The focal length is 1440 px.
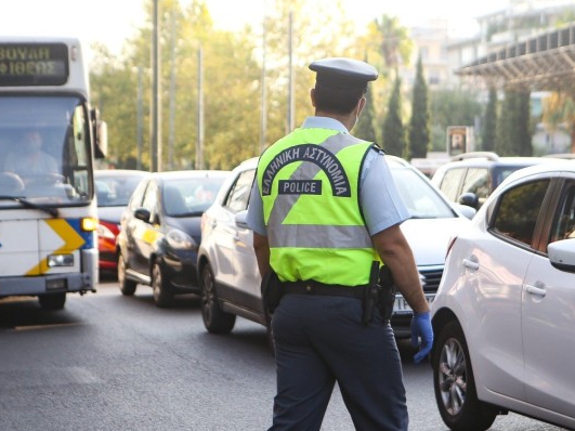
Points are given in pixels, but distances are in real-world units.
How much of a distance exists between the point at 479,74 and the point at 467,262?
50.4 metres

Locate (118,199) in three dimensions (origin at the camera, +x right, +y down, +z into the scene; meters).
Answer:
(-2.70, -0.25, 23.11)

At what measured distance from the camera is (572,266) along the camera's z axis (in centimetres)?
653

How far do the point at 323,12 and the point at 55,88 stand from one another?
4865cm

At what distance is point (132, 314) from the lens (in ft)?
53.5

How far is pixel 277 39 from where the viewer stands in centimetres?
6210

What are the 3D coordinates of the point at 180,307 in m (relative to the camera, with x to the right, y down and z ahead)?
(-1.28, 1.09, 17.24)

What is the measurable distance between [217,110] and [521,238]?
5999 cm

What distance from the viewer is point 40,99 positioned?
48.4ft

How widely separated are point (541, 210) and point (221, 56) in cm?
5895

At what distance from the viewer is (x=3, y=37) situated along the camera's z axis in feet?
48.6

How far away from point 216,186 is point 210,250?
382 centimetres

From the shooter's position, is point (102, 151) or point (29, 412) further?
point (102, 151)

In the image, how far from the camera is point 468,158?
70.4 feet

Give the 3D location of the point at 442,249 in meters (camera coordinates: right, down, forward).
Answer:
(1.24, 0.27, 11.53)

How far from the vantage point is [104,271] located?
72.5 ft

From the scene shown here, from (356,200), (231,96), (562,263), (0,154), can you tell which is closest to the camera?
(356,200)

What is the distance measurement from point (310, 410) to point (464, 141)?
101 feet

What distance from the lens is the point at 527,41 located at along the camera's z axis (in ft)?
183

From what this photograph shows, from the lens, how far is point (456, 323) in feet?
26.3

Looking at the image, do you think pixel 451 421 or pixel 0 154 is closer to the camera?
pixel 451 421

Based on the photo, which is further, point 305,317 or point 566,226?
point 566,226

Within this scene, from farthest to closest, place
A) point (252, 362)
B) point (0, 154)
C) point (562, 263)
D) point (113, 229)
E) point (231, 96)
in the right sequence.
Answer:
point (231, 96), point (113, 229), point (0, 154), point (252, 362), point (562, 263)
